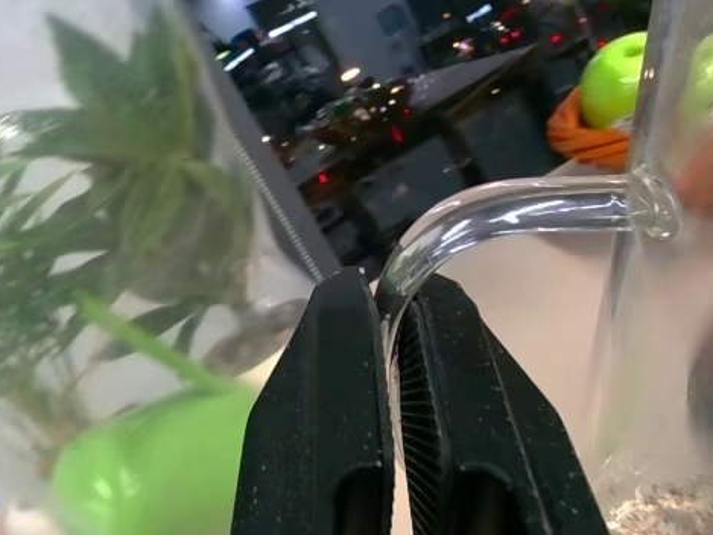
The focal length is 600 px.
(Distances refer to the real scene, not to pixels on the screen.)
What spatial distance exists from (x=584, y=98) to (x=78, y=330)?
0.412 meters

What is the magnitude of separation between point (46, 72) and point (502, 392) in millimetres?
217

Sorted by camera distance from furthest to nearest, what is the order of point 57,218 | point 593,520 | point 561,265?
point 561,265 → point 57,218 → point 593,520

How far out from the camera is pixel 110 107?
226mm

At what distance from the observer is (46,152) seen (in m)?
0.218

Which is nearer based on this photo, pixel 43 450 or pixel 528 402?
pixel 528 402

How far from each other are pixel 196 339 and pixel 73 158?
0.091 m

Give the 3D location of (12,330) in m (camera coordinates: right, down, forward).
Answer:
(-0.134, 0.025, 0.225)

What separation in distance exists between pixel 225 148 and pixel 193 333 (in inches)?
3.31

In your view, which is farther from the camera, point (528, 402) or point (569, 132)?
point (569, 132)

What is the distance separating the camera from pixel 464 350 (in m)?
0.073

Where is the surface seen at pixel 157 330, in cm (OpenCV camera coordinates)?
(-8.2, 2.6, 24.3)

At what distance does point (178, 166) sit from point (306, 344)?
190 millimetres

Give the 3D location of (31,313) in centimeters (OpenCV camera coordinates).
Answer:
(-12.7, 1.8, 22.5)

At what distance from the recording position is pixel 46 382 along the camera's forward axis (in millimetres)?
230

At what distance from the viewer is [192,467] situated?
0.764 ft

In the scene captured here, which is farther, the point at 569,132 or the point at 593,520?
the point at 569,132

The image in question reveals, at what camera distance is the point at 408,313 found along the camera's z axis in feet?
0.269

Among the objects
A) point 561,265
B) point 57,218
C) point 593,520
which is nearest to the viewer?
point 593,520

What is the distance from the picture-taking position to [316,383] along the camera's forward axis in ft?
0.220

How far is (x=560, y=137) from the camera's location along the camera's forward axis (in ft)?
1.533

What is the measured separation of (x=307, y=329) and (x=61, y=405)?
0.199 m

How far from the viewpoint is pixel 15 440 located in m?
0.232
